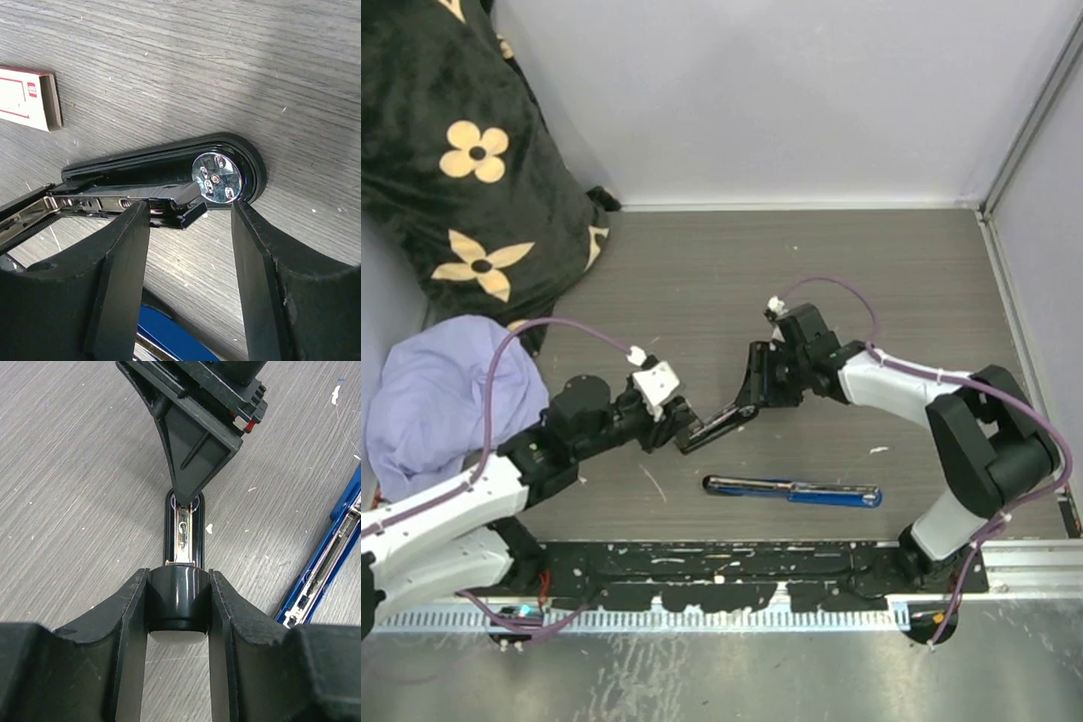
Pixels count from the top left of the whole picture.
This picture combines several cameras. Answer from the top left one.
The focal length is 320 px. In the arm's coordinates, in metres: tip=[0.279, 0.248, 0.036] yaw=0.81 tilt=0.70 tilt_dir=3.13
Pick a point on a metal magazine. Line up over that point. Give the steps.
Metal magazine: at (102, 201)
Going straight down, the gripper lands at: (202, 197)
Offset right in the picture ≈ -0.062 m
Offset up in the picture ≈ -0.016 m
Picture right, in the arm's axes = (cos(yaw), sin(yaw)) = (cos(0.81), sin(0.81)) = (0.689, 0.724)
Picture up, in the arm's axes = (-sin(yaw), cos(yaw)) = (-0.724, 0.689)
Move = offset right * picture right + offset up * picture up = -0.062 * (0.689, 0.724) + (-0.016) * (-0.724, 0.689) = (-0.031, -0.056) m
Target = tip + move = (0.279, 0.248) + (-0.031, -0.056) = (0.248, 0.192) m
Distance to move = sqrt((-0.031)^2 + (-0.056)^2) = 0.064 m
Lined up before the move (within 0.02 m)? 0.064 >= 0.02, so no
